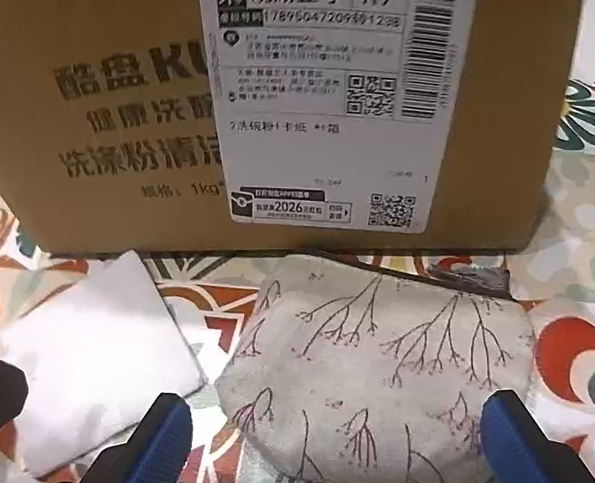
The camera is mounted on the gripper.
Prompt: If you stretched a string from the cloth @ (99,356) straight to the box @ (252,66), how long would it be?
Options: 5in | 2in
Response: 5in

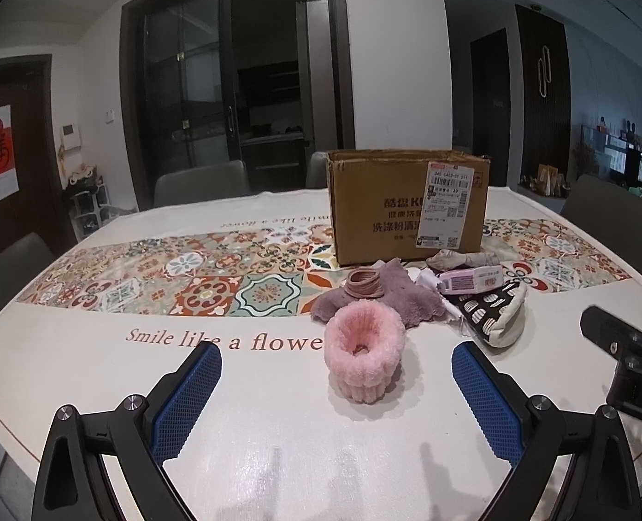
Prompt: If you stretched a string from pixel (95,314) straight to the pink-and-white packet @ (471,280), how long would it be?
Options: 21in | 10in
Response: 21in

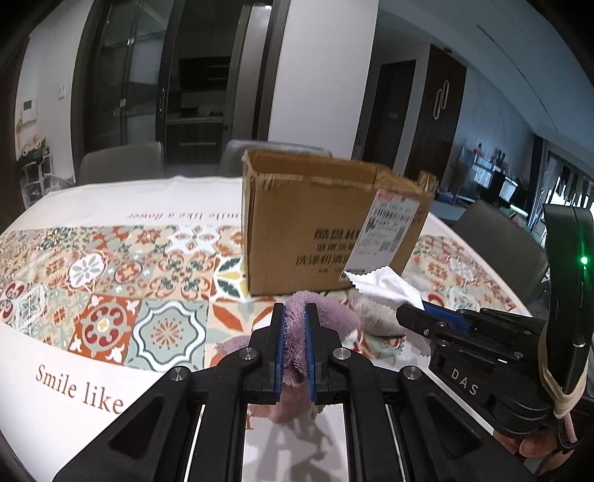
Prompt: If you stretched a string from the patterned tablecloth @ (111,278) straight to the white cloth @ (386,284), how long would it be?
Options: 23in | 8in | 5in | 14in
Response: 14in

